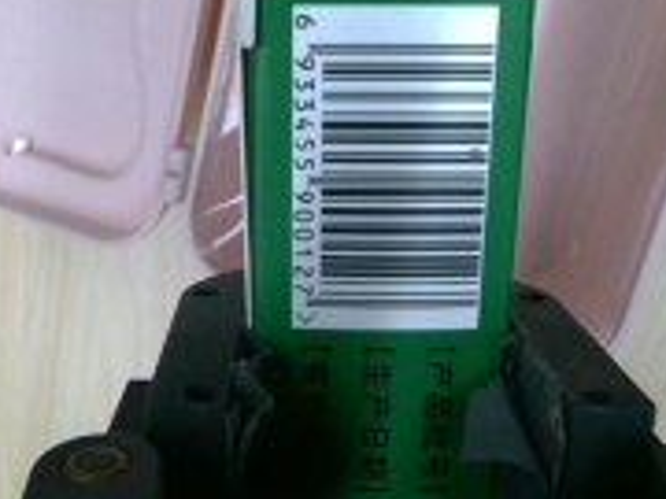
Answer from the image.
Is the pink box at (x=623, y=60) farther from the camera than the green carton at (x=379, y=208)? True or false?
true
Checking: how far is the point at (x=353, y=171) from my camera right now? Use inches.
approximately 3.4 inches
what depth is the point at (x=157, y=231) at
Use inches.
approximately 16.8 inches
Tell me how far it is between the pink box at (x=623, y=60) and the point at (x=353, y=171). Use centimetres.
approximately 32.3 centimetres
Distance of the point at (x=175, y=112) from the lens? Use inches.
approximately 11.4 inches
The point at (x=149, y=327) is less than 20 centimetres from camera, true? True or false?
false
